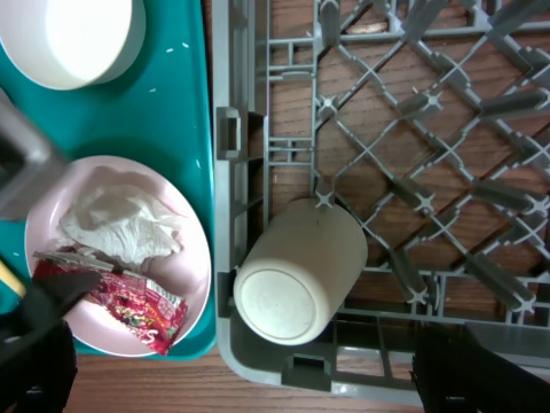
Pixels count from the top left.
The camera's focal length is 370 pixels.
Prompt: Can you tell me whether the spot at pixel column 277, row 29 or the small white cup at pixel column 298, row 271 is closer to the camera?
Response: small white cup at pixel column 298, row 271

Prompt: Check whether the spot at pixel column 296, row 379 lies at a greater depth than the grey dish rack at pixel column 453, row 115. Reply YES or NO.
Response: NO

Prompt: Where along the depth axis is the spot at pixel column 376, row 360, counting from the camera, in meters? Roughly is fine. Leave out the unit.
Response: 0.25

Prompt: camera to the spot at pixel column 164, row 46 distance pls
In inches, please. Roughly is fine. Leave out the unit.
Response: 12

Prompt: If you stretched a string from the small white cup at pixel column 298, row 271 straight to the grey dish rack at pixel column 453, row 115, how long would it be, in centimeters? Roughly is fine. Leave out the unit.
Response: 17

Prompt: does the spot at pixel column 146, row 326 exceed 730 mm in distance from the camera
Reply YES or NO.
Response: NO

